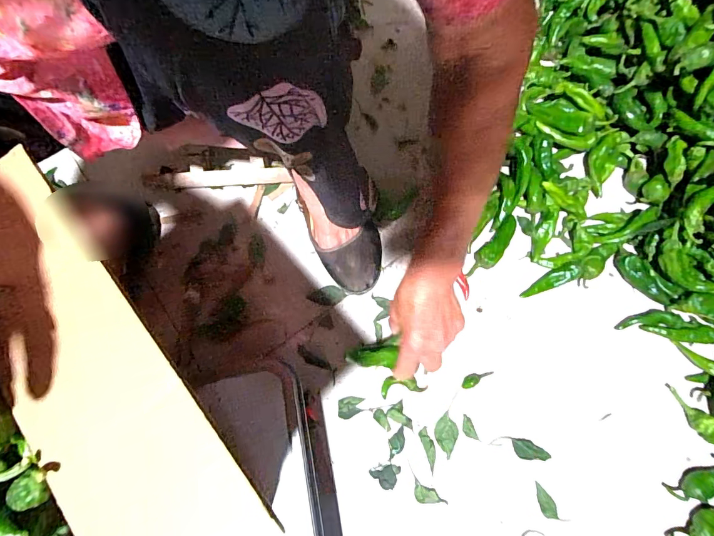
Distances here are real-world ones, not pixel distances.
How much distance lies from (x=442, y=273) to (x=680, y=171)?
15.17 inches

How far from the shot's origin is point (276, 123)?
7.92 inches

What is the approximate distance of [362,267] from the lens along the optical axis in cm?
52.7

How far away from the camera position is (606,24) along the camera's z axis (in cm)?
57.2

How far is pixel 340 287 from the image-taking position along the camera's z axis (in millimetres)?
547

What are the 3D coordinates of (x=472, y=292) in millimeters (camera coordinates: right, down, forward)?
(160, 34, 539)

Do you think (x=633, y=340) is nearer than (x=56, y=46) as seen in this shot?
No

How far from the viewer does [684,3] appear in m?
0.486

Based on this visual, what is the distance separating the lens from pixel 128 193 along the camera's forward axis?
0.593m

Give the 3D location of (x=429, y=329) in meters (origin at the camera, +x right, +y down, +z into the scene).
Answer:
(0.078, 0.066, 0.414)

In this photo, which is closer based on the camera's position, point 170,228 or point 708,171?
point 708,171

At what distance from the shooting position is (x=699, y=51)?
436 millimetres

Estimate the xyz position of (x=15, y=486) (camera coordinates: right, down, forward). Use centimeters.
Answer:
(-17.9, 11.4, 20.2)

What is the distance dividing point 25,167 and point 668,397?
27.73 inches

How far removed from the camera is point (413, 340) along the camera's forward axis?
0.420m

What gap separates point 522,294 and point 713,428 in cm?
26.3

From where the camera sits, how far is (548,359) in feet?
1.706

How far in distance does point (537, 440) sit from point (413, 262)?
0.290m

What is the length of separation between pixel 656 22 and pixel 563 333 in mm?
430

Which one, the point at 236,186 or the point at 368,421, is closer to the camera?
the point at 368,421

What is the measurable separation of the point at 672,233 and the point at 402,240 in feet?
1.102
